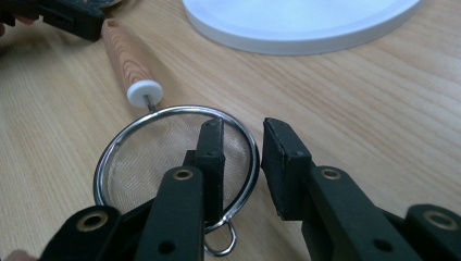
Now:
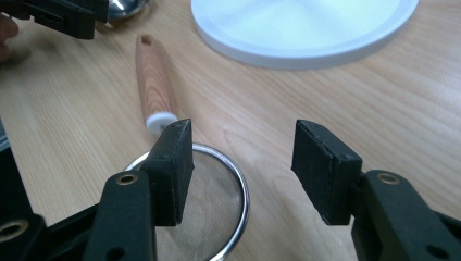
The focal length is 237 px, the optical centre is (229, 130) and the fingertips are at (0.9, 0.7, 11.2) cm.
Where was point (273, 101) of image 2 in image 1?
[273, 91]
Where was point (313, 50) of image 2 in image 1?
[318, 32]
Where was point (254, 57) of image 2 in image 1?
[250, 42]
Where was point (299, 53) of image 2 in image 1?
[302, 36]
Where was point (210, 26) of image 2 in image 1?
[200, 11]
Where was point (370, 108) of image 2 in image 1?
[387, 95]
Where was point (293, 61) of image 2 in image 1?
[293, 45]
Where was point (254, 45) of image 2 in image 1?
[250, 29]
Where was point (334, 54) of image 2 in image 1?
[341, 36]
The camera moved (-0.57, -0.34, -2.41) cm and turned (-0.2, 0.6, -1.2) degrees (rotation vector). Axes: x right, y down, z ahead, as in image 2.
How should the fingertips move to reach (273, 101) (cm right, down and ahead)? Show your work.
Match in image 1: (273, 91)
Lens distortion: small
Without the rotation = (273, 91) rotated by (0.2, -0.6, 1.2) degrees = (271, 91)
Shift in y = 91 − 101 = -10 px
Pixels from centre = 91 − 130 = -39 px
Depth = (focal length × move down − pixels from centre × move ahead) ÷ shift = (237 × (-0.34) − (-39) × (-2.41)) ÷ (-10) = (-80.58 − 93.99) ÷ (-10) = -174.57 ÷ (-10) = 17.5 cm
Right of the camera = (x − centre x) × depth ÷ focal length = (273 − 229) × 17.5 ÷ 237 = 3.2 cm
Down from the camera = (y − centre y) × depth ÷ focal length = (101 − 130) × 17.5 ÷ 237 = -2.1 cm
Offset = (right, down, depth) − fingertips = (3.2, -2.1, 17.5) − (0.9, 0.7, 11.2) = (2.3, -2.8, 6.3) cm
Between the fingers? no
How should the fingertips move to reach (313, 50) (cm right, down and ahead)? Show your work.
Match in image 1: (318, 32)
Lens distortion: small
Without the rotation = (318, 32) rotated by (0.2, -0.6, 1.2) degrees = (317, 33)
Shift in y = 33 − 50 = -17 px
Pixels from centre = 33 − 130 = -97 px
Depth = (focal length × move down − pixels from centre × move ahead) ÷ shift = (237 × (-0.34) − (-97) × (-2.41)) ÷ (-17) = (-80.58 − 233.77) ÷ (-17) = -314.35 ÷ (-17) = 18.5 cm
Right of the camera = (x − centre x) × depth ÷ focal length = (313 − 229) × 18.5 ÷ 237 = 6.6 cm
Down from the camera = (y − centre y) × depth ÷ focal length = (50 − 130) × 18.5 ÷ 237 = -6.2 cm
Offset = (right, down, depth) − fingertips = (6.6, -6.2, 18.5) − (0.9, 0.7, 11.2) = (5.7, -6.9, 7.3) cm
Between the fingers? no
